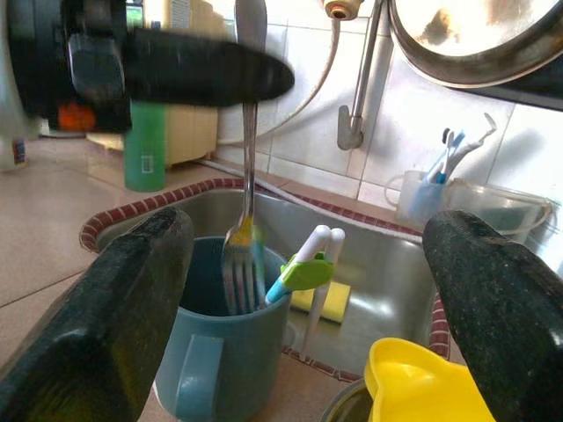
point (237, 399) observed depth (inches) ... 7.5
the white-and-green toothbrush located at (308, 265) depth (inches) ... 7.0
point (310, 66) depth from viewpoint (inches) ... 24.8
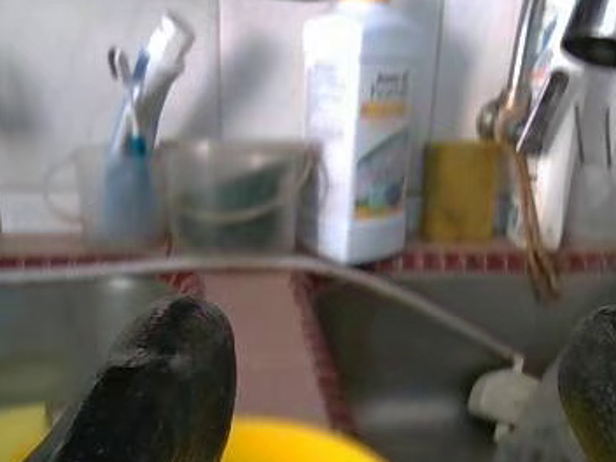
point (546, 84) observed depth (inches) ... 22.7
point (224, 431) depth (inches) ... 3.9
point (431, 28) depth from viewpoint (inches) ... 24.8
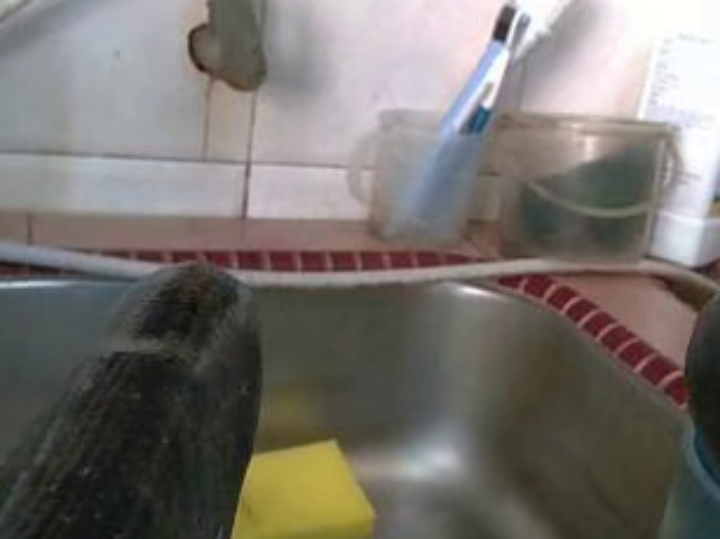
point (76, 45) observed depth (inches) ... 21.9
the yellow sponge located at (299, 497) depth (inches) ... 22.1
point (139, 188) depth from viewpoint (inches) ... 23.6
